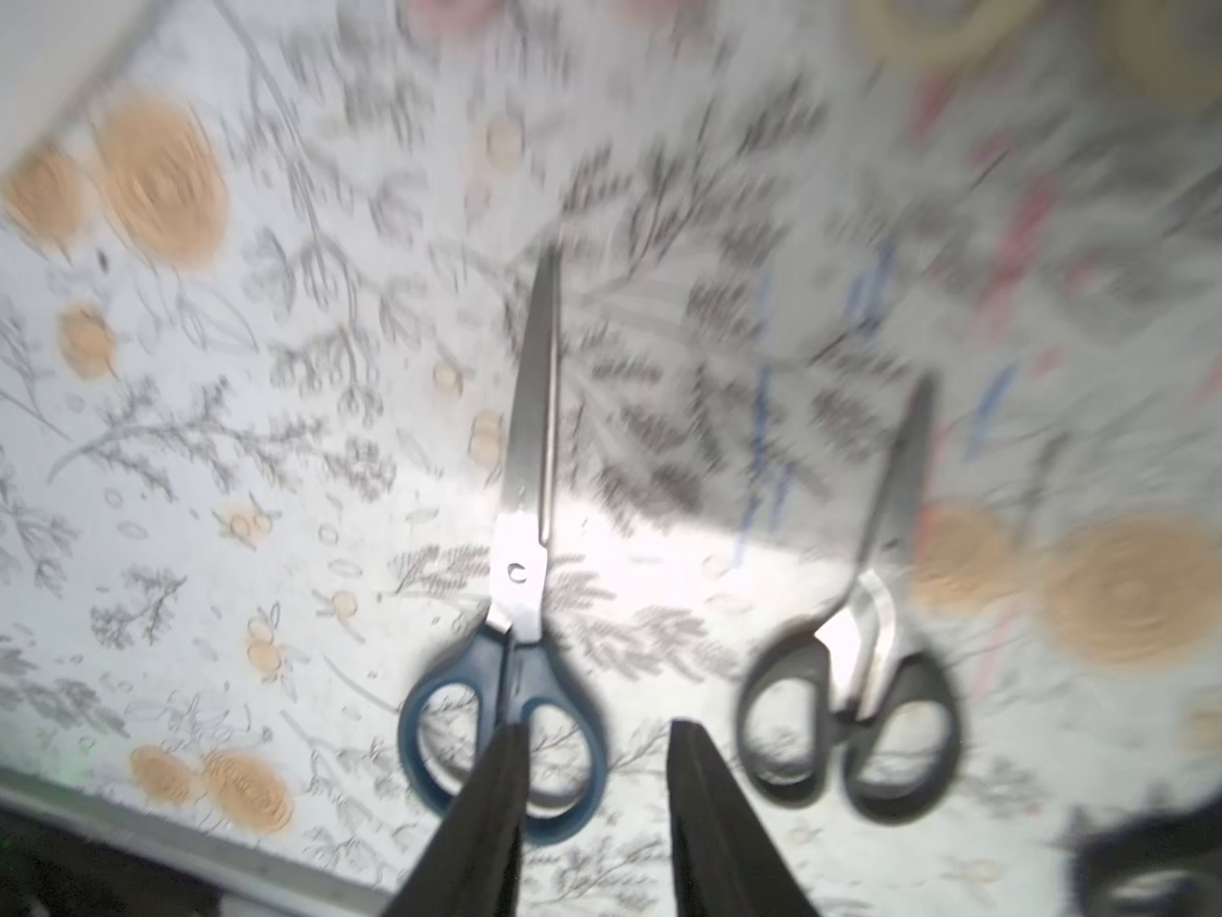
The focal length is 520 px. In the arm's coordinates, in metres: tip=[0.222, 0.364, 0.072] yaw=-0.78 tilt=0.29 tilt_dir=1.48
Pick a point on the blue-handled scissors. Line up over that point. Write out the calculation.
Blue-handled scissors: at (523, 573)
Where the gripper would land: (635, 599)
Offset right in the picture ≈ -0.033 m
Offset up in the picture ≈ 0.005 m
Picture right, in the arm's axes = (cos(yaw), sin(yaw)) = (cos(-0.78), sin(-0.78)) = (0.711, -0.703)
Picture up, in the arm's axes = (-sin(yaw), cos(yaw)) = (0.703, 0.711)
Move = offset right × picture right + offset up × picture up = -0.033 × (0.711, -0.703) + 0.005 × (0.703, 0.711) = (-0.020, 0.027) m
Goal = tip + move = (0.222, 0.364) + (-0.020, 0.027) = (0.202, 0.391) m
Length of the move = √((-0.020)² + 0.027²) = 0.034 m
Lined up before moving (within 0.02 m)? 0.034 ≥ 0.02, so no
